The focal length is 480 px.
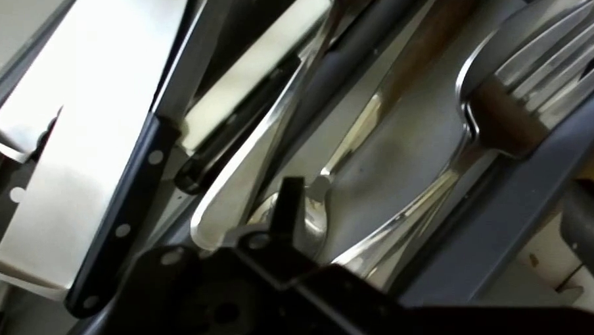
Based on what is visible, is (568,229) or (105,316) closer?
(568,229)

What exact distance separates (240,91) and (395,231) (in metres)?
0.103

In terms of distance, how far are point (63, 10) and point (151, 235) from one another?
116 mm

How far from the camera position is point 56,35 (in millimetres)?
232

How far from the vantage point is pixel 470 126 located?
0.763 ft

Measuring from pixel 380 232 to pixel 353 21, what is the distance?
105 millimetres

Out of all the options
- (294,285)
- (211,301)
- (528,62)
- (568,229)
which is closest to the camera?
(294,285)

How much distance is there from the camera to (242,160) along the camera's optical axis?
9.22 inches

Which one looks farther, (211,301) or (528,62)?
(528,62)

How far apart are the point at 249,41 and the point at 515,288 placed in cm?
18.5

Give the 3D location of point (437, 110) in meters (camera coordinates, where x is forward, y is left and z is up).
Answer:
(0.245, -0.074, 0.030)

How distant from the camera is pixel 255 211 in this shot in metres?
0.250

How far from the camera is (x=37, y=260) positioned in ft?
0.776

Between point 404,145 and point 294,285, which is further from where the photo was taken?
point 404,145

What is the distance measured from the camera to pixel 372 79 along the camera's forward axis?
0.246 meters

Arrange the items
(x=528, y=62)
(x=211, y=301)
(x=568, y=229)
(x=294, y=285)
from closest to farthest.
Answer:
(x=294, y=285)
(x=211, y=301)
(x=568, y=229)
(x=528, y=62)

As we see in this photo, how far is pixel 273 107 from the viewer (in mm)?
231

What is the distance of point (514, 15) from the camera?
218mm

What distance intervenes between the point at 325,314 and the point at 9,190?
20.6 centimetres

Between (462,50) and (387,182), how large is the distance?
80 mm

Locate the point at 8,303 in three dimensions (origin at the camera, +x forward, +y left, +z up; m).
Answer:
(0.241, 0.133, -0.063)

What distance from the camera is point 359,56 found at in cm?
23.8

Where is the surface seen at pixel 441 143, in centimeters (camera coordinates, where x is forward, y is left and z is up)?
(24.6, -7.6, 1.3)
